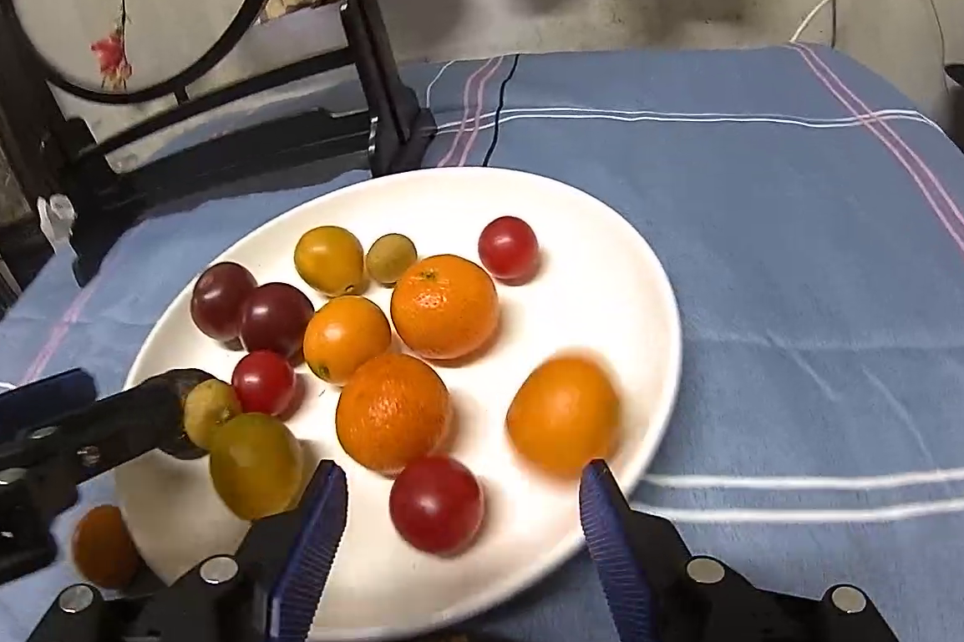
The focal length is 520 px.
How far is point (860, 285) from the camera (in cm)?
20.3
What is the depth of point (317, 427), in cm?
21.7
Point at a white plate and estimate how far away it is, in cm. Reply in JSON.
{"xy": [598, 294], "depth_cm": 22.3}
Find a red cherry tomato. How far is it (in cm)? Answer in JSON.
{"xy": [436, 504], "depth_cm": 15.0}
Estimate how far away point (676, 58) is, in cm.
43.6
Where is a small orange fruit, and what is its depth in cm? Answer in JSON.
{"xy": [445, 301], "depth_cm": 20.7}
